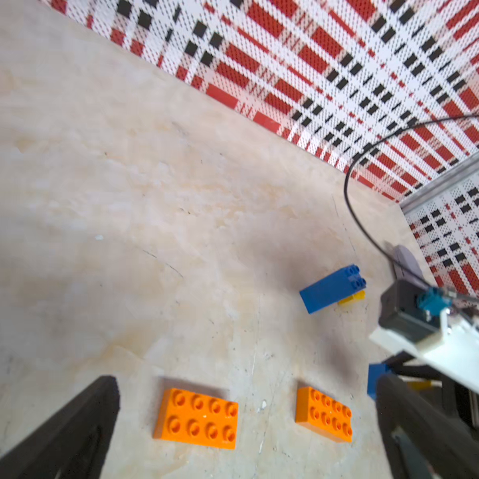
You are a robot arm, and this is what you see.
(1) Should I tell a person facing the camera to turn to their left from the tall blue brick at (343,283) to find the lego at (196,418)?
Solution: No.
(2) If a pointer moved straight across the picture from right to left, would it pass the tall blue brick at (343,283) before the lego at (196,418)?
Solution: Yes.
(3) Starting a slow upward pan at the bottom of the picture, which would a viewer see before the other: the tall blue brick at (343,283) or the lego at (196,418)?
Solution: The lego.
